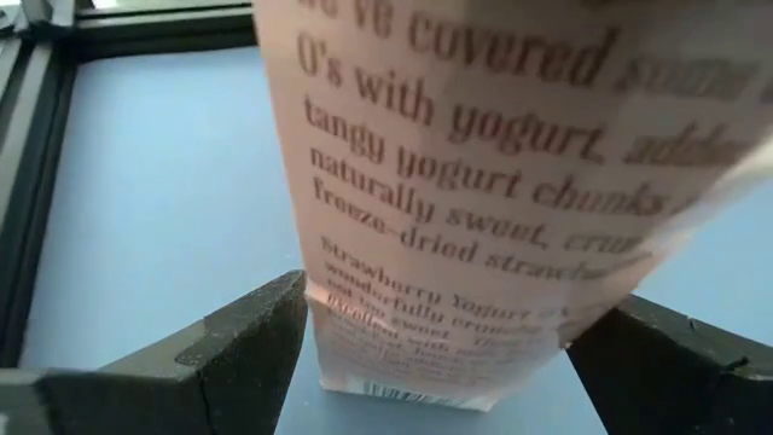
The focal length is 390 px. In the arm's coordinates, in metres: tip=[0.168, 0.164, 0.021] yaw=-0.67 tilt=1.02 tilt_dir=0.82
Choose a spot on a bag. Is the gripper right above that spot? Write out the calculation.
Bag: pixel (484, 181)
Where the gripper would land: (405, 337)
Error right in the image ≈ -0.007 m (measured in the arm's xy plane; from this camera angle, the point appears right of the landing spot)
Error up in the image ≈ -0.021 m (measured in the arm's xy plane; from this camera angle, the point appears above the landing spot)
Image right, in the arm's axes = (cos(yaw), sin(yaw)) = (cos(-0.67), sin(-0.67)) = (0.784, -0.621)
Image up, in the arm's axes = (-sin(yaw), cos(yaw)) = (0.621, 0.784)
Move = error right * image right + error up * image up = -0.007 * (0.784, -0.621) + (-0.021) * (0.621, 0.784) = (-0.019, -0.012) m
Goal = tip + move = (0.168, 0.164) + (-0.019, -0.012) = (0.149, 0.152) m
Distance to move = sqrt((-0.019)^2 + (-0.012)^2) = 0.022 m
Lined up (within 0.02 m)? 0.022 >= 0.02, so no
